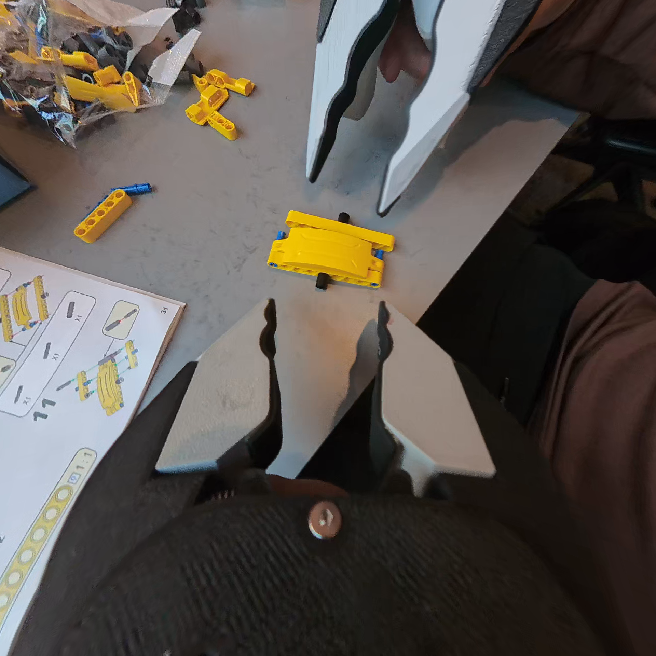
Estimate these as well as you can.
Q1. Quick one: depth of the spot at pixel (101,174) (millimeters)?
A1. 188 mm

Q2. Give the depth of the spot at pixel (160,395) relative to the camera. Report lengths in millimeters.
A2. 79 mm

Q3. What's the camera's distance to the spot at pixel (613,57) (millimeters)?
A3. 185 mm

